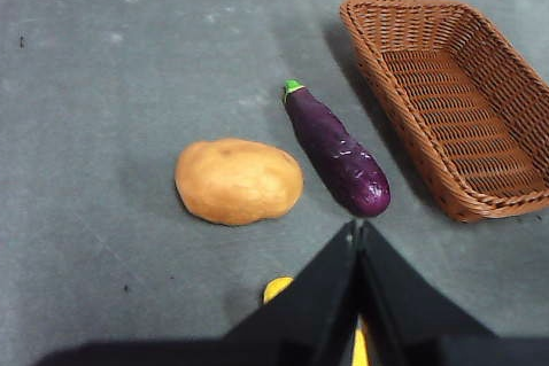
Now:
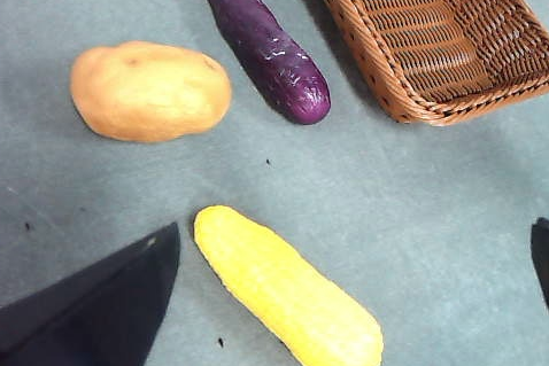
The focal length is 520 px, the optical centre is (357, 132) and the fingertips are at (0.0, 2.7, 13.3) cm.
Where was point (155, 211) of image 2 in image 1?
[232, 284]
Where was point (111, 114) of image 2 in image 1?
[205, 193]
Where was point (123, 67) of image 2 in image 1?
[218, 155]
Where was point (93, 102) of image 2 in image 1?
[191, 184]
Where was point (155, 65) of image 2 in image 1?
[243, 155]
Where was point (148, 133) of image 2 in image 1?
[232, 213]
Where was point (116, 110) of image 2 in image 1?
[209, 190]
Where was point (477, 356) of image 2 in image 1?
out of view
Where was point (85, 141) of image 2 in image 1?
[181, 222]
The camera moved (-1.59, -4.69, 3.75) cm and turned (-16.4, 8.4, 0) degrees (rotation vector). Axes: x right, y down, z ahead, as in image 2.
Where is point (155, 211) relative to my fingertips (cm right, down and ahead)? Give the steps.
In image 1: (232, 284)
Lens distortion: small
With the camera's turn undone = (232, 284) rotated by (16.4, -8.4, 0) degrees = (154, 134)
Shift in y = 134 − 211 = -77 px
Pixels from centre = 134 − 132 = 2 px
Depth = (focal length × move down − pixels from centre × move ahead) / shift = (520 × (-4.69) − 2 × 3.75) / (-77) = (-2438.8 − 7.5) / (-77) = -2446.3 / (-77) = 31.8 cm
Right of the camera = (x − centre x) × depth / focal length = (155 − 357) × 31.8 / 520 = -12.4 cm
Down from the camera = (y − centre y) × depth / focal length = (211 − 132) × 31.8 / 520 = 4.8 cm
From the fingertips = (right, down, depth) − fingertips = (-12.4, 4.8, 31.8) − (0.0, 2.7, 13.3) = (-12.4, 2.1, 18.5) cm
Is that point where the fingertips would close? no
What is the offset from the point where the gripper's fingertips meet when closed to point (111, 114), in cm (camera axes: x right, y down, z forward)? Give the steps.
In image 1: (205, 193)
Lens distortion: small
With the camera's turn undone = (205, 193) rotated by (16.4, -8.4, 0) degrees = (116, 42)
Shift in y = 42 − 114 = -72 px
Pixels from centre = 42 − 132 = -90 px
Depth = (focal length × move down − pixels from centre × move ahead) / shift = (520 × (-4.69) − (-90) × 3.75) / (-72) = (-2438.8 − (-337.5)) / (-72) = -2101.3 / (-72) = 29.2 cm
Right of the camera = (x − centre x) × depth / focal length = (111 − 357) × 29.2 / 520 = -13.8 cm
Down from the camera = (y − centre y) × depth / focal length = (114 − 132) × 29.2 / 520 = -1.0 cm
From the fingertips = (right, down, depth) − fingertips = (-13.8, -1.0, 29.2) − (0.0, 2.7, 13.3) = (-13.8, -3.7, 15.9) cm
Is that point where the fingertips would close? no
